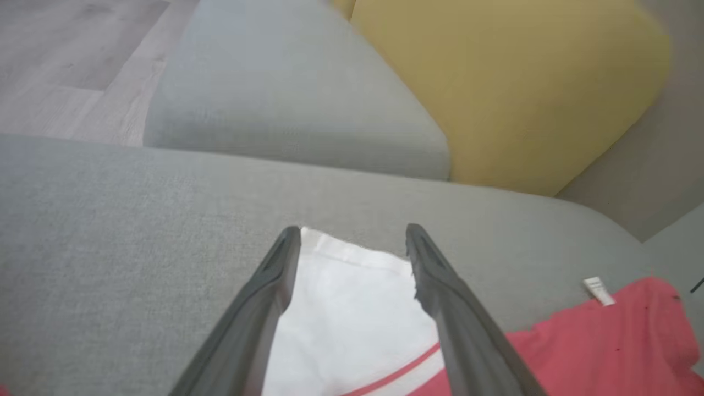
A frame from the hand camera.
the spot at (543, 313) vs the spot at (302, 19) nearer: the spot at (543, 313)
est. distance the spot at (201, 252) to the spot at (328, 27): 85.2 cm
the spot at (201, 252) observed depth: 18.1 cm
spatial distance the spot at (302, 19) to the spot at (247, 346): 92.8 cm
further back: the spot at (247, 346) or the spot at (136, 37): the spot at (136, 37)
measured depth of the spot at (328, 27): 80.2 cm
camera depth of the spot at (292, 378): 14.5 cm
